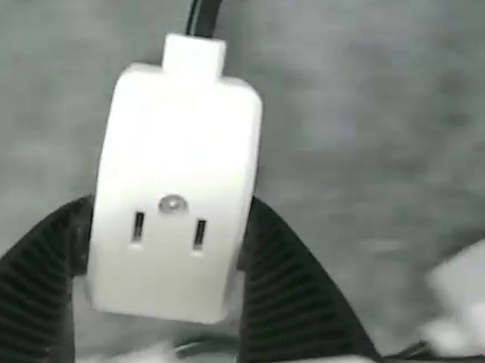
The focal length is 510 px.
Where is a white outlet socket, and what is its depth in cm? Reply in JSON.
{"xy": [175, 187], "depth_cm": 10.4}
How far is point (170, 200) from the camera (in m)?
0.105
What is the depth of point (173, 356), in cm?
14.6
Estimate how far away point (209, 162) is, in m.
0.104
